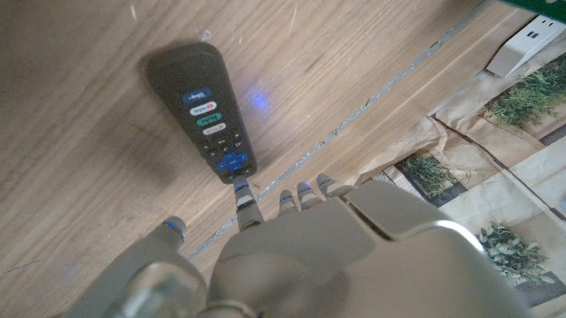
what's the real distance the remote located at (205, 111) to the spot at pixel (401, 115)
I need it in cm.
39.9 cm
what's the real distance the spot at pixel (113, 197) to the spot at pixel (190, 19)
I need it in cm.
14.3 cm
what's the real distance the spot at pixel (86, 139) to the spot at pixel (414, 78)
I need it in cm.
39.6 cm
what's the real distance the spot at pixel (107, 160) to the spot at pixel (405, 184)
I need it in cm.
51.7 cm
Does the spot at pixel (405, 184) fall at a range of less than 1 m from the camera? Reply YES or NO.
YES
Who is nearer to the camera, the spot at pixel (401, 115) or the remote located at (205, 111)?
The remote located at (205, 111)
